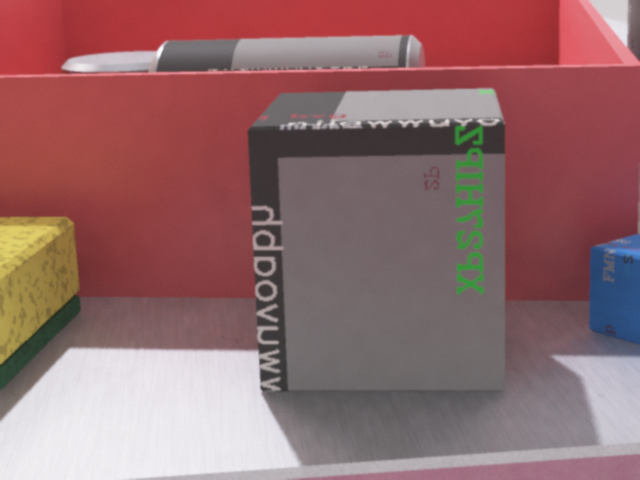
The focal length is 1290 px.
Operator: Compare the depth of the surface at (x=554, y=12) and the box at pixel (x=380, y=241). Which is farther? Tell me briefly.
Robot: The surface at (x=554, y=12), by depth.
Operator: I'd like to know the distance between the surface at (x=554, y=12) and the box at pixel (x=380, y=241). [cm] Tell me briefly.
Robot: Roughly 68.3cm.
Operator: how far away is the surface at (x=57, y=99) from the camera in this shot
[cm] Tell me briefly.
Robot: Roughly 42.2cm.
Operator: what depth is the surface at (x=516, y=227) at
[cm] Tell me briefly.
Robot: It's 41.0cm away.
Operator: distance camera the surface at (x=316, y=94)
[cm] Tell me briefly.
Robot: Estimated at 38.1cm.
